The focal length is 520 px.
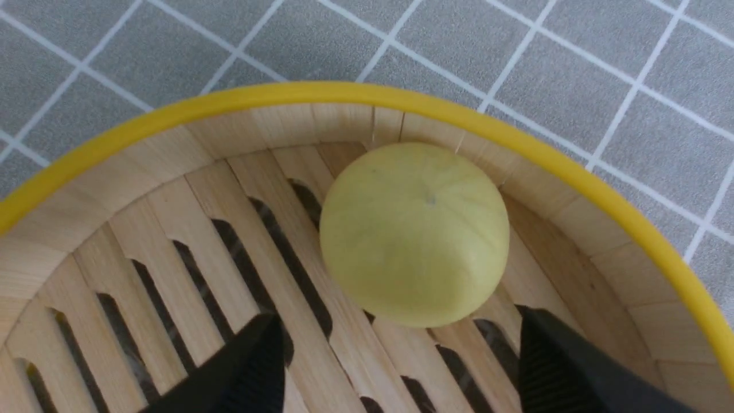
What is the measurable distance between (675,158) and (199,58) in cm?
19.8

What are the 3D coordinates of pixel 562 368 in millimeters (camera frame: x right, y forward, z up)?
(33, 93, -27)

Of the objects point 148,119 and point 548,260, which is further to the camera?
point 548,260

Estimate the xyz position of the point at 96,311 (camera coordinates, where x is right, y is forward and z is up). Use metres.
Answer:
(-0.086, 0.160, -0.029)

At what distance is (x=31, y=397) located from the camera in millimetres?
152

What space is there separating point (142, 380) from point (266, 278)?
48 mm

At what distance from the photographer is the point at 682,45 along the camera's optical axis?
222mm

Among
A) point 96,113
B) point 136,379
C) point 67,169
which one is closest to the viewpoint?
point 67,169

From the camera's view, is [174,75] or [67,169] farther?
[174,75]

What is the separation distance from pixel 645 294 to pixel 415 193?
2.86 inches

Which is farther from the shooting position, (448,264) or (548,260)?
(548,260)

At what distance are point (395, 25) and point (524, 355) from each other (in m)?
0.157

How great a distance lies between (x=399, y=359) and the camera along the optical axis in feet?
0.525

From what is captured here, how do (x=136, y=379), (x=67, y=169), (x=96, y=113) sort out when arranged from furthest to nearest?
(x=96, y=113) > (x=136, y=379) > (x=67, y=169)

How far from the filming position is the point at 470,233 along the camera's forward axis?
0.141 metres

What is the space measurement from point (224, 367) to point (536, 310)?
0.211ft

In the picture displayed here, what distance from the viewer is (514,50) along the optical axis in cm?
22.0

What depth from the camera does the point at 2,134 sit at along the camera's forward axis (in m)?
0.206

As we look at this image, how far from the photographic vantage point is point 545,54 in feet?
0.721

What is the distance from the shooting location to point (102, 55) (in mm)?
215

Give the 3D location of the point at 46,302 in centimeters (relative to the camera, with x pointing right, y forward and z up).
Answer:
(-10.1, 15.9, -2.6)

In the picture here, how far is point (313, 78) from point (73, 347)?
129mm

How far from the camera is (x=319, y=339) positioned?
16.1cm
